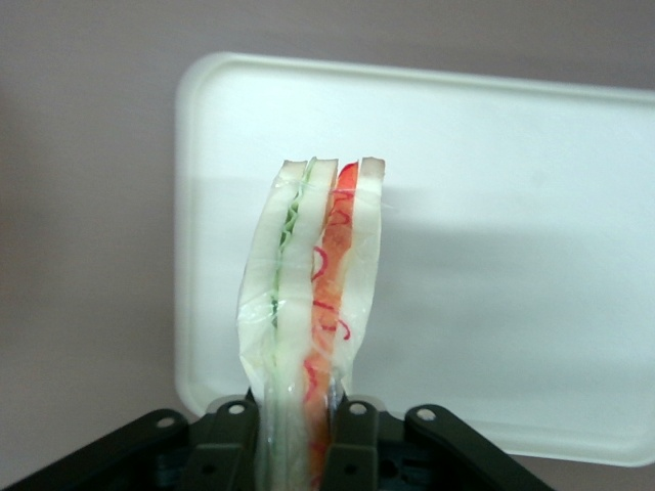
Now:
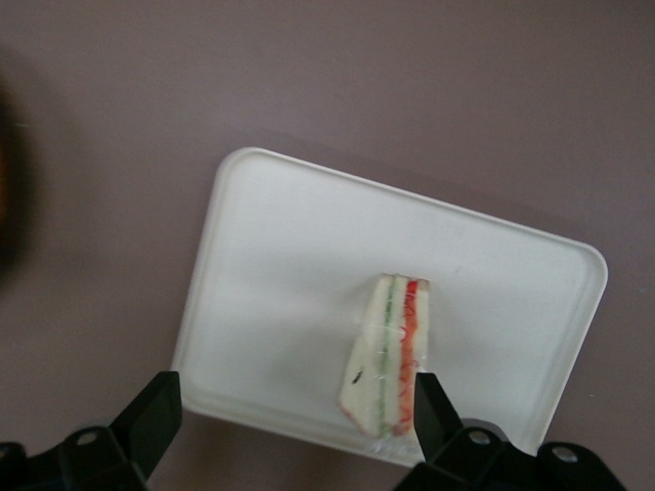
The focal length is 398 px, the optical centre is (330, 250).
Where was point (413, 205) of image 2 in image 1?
[460, 95]
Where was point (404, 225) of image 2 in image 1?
[451, 128]
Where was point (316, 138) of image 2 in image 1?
[306, 26]
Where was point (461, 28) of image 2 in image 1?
out of view
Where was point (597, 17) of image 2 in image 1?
out of view
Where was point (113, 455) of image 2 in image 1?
on the gripper
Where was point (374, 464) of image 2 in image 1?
hidden
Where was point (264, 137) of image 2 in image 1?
[234, 40]
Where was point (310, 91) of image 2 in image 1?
out of view
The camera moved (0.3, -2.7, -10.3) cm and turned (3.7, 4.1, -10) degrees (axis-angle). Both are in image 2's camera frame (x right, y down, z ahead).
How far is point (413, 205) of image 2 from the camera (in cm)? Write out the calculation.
Match in image 1: (460, 95)
Lens distortion: small
Corrected for the turn = (460, 95) rotated by (-3.7, -4.1, 10) degrees = (448, 148)
Parallax in y = 148 - 205 = -57 px
Pixels from centre = 148 - 250 = -102 px
Depth = (focal length * move down - pixels from centre * move ahead) / parallax = (398 * (-2.7) - (-102) * (-10.3)) / (-57) = (-1074.6 - 1050.6) / (-57) = -2125.2 / (-57) = 37.3 cm
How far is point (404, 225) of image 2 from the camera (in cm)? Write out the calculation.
Match in image 1: (451, 128)
Lens distortion: small
Corrected for the turn = (451, 128) rotated by (-3.7, -4.1, 10) degrees = (435, 177)
Parallax in y = 177 - 225 = -48 px
Pixels from centre = 177 - 250 = -73 px
Depth = (focal length * move down - pixels from centre * move ahead) / parallax = (398 * (-2.7) - (-73) * (-10.3)) / (-48) = (-1074.6 - 751.9) / (-48) = -1826.5 / (-48) = 38.1 cm
